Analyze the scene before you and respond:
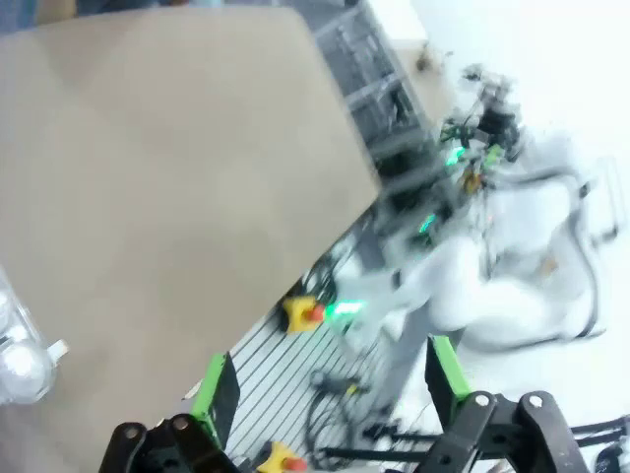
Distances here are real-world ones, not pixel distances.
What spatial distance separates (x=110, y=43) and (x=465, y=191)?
8.278 ft

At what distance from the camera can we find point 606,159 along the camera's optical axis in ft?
9.811

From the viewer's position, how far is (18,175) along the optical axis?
318mm

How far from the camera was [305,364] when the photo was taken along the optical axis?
871 millimetres

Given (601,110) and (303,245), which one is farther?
(601,110)

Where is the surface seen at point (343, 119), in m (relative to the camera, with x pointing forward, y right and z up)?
(0.978, 0.060, 0.393)

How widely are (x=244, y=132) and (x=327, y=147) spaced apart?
0.283 m

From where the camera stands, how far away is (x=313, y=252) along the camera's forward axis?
2.501 feet

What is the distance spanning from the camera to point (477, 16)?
3.015m

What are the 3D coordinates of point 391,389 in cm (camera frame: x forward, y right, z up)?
(117.7, 24.3, -47.2)

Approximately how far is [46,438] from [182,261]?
32.1cm

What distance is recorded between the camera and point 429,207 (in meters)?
2.877

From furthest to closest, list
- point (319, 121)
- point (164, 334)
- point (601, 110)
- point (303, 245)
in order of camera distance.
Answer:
1. point (601, 110)
2. point (319, 121)
3. point (303, 245)
4. point (164, 334)

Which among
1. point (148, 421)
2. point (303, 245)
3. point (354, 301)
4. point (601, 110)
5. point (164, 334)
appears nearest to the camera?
point (148, 421)

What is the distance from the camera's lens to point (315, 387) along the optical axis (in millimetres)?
882

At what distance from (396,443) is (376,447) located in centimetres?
5.9

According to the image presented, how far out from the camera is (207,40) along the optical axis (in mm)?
601

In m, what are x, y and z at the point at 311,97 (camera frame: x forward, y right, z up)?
(0.863, -0.028, 0.411)

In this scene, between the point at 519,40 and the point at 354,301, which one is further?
the point at 519,40

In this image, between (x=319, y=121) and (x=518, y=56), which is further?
(x=518, y=56)

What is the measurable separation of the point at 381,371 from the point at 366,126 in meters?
2.651

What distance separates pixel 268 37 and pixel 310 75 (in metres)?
0.167

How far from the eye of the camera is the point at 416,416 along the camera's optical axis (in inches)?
41.04
